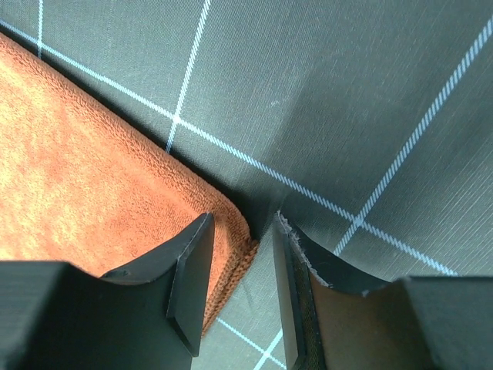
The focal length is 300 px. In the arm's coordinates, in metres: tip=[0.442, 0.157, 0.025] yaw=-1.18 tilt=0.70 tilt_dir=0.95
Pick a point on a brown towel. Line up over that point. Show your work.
Brown towel: pixel (93, 196)
Going straight down, the gripper lands at: (246, 217)
Gap right in the image ≈ -0.093 m
Gap up in the image ≈ 0.002 m
Image right, in the arm's axes = (cos(yaw), sin(yaw)) = (cos(-1.18), sin(-1.18)) = (0.381, -0.925)
Image up, in the arm's axes = (-sin(yaw), cos(yaw)) = (0.925, 0.381)
Move = gap right · image right + gap up · image up = -0.093 · (0.381, -0.925) + 0.002 · (0.925, 0.381) = (-0.034, 0.087) m
Goal = tip + move = (0.442, 0.157) + (-0.034, 0.087) = (0.408, 0.244) m
Length of the move = √((-0.034)² + 0.087²) = 0.093 m
Lined up to begin with (within 0.02 m)? 0.093 ≥ 0.02, so no
